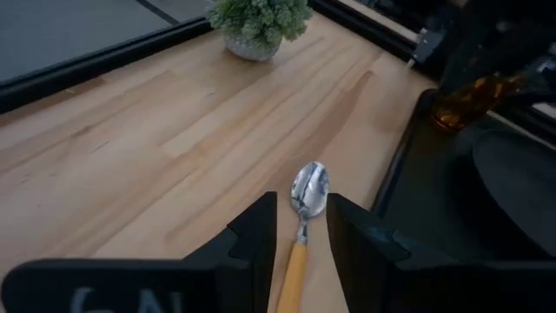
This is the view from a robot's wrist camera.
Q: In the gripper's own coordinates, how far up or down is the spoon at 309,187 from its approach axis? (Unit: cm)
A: down: 7.7
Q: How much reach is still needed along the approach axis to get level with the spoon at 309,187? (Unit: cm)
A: 18.0
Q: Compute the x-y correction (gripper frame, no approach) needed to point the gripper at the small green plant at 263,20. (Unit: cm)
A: left: 3.2, up: 10.0
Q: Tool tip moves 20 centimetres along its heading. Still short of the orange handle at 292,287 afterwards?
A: no
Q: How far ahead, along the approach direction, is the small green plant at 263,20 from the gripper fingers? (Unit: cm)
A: 30.4
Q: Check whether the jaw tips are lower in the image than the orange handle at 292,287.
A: no
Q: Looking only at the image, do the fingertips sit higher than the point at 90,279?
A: yes
